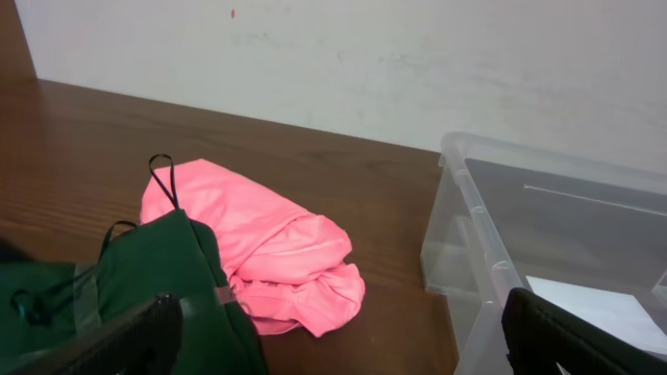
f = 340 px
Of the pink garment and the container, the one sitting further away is the container.
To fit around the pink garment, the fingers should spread 8.8 cm.
